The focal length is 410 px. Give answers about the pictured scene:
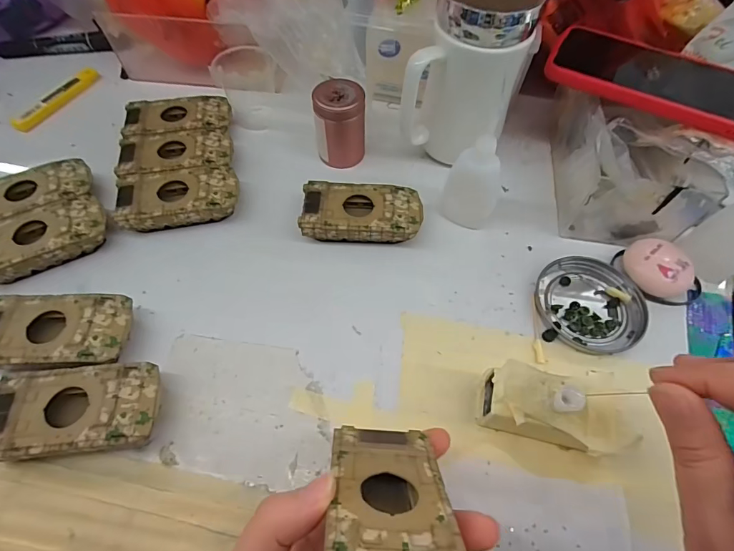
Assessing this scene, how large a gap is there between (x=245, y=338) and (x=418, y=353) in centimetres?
12.7

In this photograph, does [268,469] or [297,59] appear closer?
[268,469]

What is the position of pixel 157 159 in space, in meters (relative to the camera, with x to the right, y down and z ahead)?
(-0.184, -0.101, 0.358)

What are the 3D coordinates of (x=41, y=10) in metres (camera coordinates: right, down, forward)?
(-0.384, -0.313, 0.481)

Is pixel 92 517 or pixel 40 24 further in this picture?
pixel 40 24

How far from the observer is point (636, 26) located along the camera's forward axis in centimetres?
35.8

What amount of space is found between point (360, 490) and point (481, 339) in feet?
0.528

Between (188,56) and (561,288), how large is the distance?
1.424 feet

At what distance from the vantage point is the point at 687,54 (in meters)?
0.368

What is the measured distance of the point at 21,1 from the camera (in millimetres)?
462

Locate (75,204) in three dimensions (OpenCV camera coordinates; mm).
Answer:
(-237, -58, 332)

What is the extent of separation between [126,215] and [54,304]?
8.2cm

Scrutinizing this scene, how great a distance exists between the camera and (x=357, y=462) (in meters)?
0.187

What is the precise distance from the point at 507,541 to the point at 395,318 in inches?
6.00

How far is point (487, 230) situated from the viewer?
0.350 meters

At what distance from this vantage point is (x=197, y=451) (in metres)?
0.257

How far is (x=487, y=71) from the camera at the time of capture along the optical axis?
32.3 centimetres

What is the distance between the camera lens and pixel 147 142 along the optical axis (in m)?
0.369

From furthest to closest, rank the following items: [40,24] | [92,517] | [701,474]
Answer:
[40,24]
[92,517]
[701,474]

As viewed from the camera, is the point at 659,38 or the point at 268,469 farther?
the point at 659,38

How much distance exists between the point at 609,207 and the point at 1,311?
46.0 centimetres

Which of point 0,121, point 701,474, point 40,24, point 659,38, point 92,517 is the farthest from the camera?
point 40,24

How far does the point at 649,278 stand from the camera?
0.307 meters
